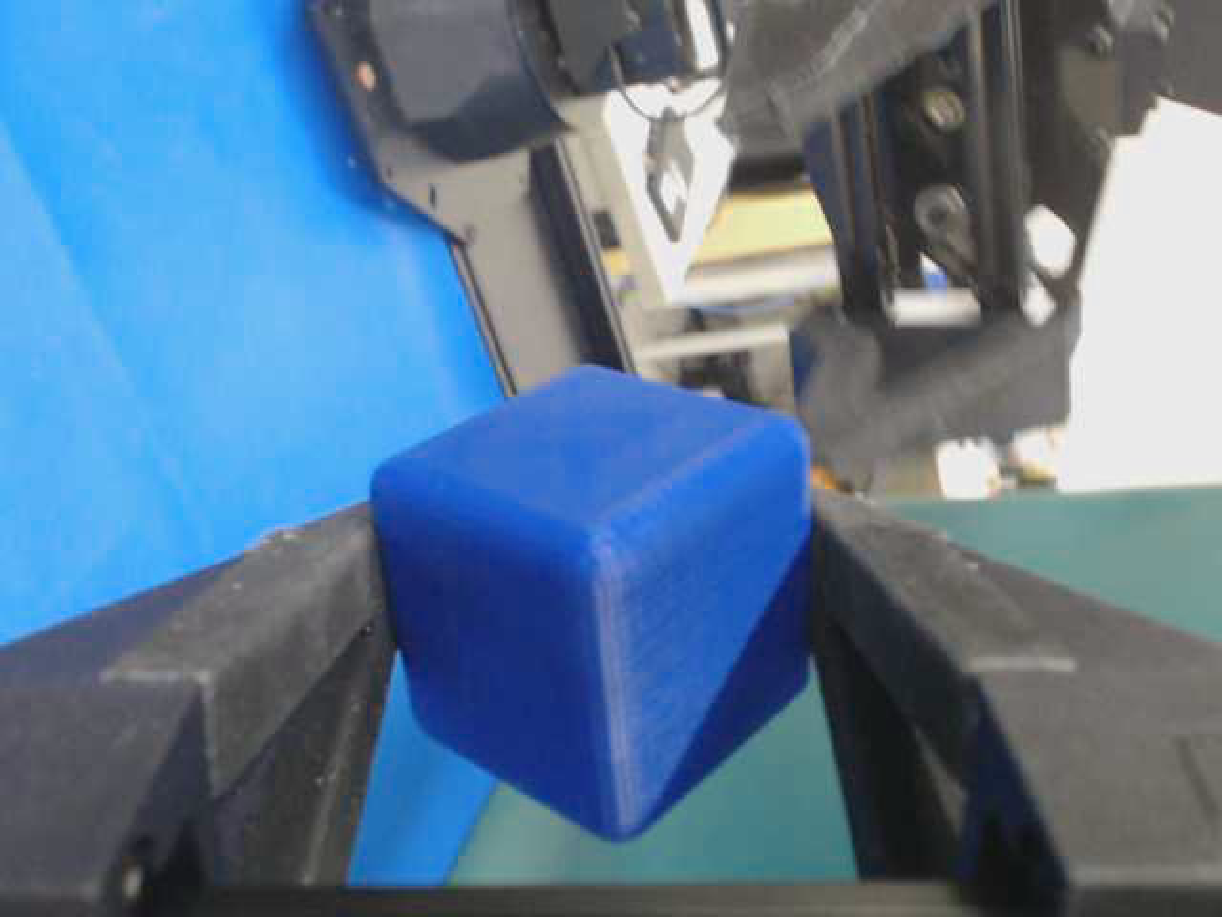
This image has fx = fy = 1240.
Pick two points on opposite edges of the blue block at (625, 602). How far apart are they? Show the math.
Real size ~ 5.1 cm
Edge pixels: (390, 602), (806, 602)
Size in the image = 806 - 390 = 416 px
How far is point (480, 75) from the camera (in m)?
0.584
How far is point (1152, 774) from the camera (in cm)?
7.9
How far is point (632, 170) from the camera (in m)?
1.033
